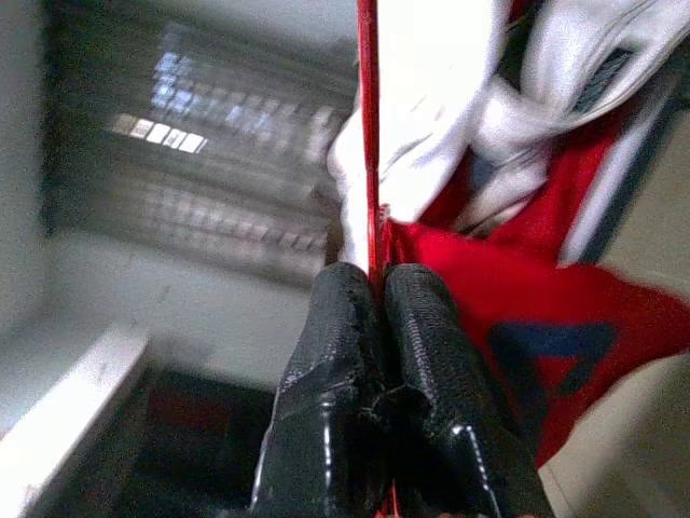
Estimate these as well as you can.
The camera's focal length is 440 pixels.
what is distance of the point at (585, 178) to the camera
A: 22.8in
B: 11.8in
B
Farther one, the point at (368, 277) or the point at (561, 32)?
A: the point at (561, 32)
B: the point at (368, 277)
A
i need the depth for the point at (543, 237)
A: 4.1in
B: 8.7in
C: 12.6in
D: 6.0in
C
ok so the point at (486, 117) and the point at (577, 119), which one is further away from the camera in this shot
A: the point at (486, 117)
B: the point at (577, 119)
A
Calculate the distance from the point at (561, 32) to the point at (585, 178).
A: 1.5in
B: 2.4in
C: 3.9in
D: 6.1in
C
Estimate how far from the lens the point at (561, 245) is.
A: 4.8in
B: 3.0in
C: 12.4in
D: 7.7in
C
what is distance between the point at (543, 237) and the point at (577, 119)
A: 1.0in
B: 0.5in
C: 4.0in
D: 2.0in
C
